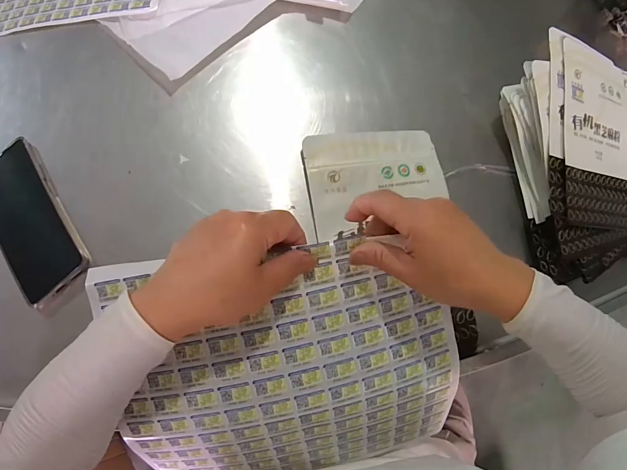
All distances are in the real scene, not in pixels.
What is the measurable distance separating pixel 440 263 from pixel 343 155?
0.508ft

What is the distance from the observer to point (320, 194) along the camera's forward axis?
0.34 m

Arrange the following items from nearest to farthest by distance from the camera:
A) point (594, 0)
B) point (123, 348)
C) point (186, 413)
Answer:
point (123, 348) < point (186, 413) < point (594, 0)

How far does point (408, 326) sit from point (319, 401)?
0.09 metres

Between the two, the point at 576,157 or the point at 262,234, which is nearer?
the point at 262,234

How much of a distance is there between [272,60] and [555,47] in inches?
12.66

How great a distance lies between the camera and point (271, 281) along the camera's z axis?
251mm

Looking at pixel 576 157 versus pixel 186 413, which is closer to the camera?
pixel 186 413

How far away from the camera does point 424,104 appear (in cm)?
39.6

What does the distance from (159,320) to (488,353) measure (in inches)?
11.45

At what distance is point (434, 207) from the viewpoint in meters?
0.25

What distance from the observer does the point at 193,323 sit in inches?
8.64

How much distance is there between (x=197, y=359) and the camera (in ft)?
0.92

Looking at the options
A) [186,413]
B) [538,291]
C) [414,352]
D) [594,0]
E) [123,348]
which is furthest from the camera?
[594,0]

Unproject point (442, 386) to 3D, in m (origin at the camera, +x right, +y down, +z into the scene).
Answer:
(0.116, 0.137, 0.314)

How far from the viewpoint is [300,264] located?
0.916 ft

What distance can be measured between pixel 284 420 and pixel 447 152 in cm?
30.5

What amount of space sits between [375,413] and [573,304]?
186 millimetres

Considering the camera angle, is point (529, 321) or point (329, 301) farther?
point (329, 301)

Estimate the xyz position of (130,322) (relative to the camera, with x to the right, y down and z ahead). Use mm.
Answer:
(-111, 55, 212)

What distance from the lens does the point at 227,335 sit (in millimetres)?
287

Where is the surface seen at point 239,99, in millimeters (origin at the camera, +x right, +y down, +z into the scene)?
(-73, -132, 357)

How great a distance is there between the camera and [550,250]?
36.6 centimetres
